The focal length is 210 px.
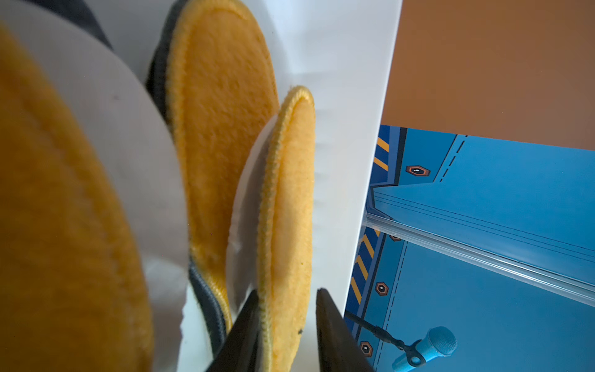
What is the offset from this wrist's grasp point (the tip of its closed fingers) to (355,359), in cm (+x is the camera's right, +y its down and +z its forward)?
(1.9, -0.2, -3.4)

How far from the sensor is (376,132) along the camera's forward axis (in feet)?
0.451

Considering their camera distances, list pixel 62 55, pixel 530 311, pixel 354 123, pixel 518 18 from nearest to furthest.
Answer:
pixel 62 55, pixel 354 123, pixel 518 18, pixel 530 311

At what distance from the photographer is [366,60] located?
4.88 inches

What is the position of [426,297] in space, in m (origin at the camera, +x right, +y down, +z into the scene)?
(0.466, 0.369, 0.716)

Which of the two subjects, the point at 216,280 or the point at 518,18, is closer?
the point at 216,280

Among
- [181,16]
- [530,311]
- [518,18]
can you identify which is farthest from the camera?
[530,311]

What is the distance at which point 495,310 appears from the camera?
0.644m

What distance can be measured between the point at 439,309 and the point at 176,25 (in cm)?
93.2

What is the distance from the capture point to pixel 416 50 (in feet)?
0.728

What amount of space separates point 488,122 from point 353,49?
0.252 meters

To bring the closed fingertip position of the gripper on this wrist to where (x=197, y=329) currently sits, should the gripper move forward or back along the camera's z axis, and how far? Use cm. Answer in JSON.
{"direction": "forward", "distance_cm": 3.7}

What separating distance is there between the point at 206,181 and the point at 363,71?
11.0 centimetres

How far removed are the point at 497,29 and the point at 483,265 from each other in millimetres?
771

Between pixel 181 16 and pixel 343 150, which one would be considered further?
pixel 343 150

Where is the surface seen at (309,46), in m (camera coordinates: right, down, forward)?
(0.012, -0.082, 0.134)

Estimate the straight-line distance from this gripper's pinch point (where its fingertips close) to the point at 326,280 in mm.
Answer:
115

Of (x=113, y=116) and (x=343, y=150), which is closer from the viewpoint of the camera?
(x=113, y=116)

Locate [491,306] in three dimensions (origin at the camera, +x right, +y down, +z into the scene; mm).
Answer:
(628, 362, 650)

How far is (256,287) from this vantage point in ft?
0.269

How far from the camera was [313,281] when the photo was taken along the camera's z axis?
0.675ft

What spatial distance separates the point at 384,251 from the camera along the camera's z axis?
813mm

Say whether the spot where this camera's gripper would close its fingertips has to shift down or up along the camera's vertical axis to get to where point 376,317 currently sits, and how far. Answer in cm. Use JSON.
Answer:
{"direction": "down", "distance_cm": 40.1}

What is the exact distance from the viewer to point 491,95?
9.04 inches

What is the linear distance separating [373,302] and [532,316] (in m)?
0.436

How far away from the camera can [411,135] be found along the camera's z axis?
34.2 cm
